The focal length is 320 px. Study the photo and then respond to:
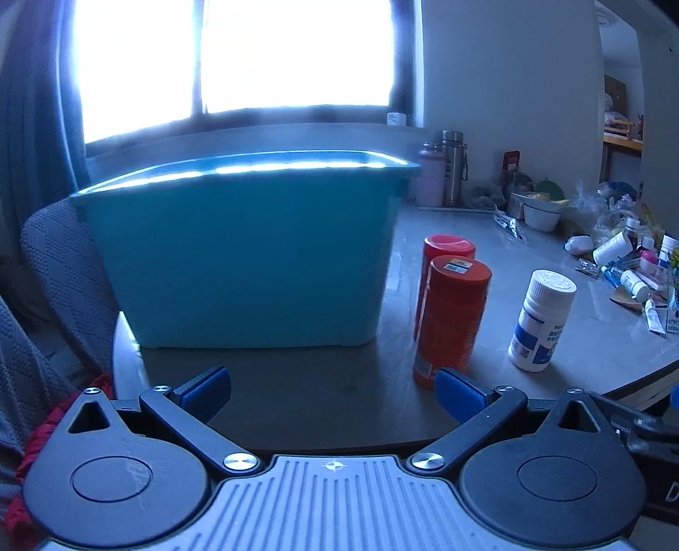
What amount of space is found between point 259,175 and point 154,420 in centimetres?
17.2

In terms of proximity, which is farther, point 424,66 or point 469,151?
point 469,151

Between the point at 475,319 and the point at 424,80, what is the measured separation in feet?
2.91

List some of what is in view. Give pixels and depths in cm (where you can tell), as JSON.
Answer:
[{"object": "dark blue curtain", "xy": [30, 127]}, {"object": "white pill bottle", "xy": [541, 320], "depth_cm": 24.9}, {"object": "teal bin", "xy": [246, 250], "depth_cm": 24.1}]

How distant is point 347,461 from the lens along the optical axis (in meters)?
0.06

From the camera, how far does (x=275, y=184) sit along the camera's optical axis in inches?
8.32

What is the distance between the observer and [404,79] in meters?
0.90

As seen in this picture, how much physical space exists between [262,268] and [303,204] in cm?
6.3

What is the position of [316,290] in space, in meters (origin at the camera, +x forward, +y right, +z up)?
(0.269, -0.020, 0.002)

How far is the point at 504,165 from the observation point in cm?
89.6

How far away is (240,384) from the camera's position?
0.27 m

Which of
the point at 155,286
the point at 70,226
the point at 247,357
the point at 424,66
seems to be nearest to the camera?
the point at 155,286

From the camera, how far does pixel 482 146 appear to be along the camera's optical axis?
2.907 feet

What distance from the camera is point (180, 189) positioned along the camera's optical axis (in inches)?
8.07

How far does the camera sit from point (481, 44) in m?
0.72

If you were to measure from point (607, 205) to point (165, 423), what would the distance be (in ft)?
3.39

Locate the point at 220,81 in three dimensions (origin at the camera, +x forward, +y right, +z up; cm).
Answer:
(87.0, -41.2, 72.8)

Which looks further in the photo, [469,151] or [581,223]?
[469,151]
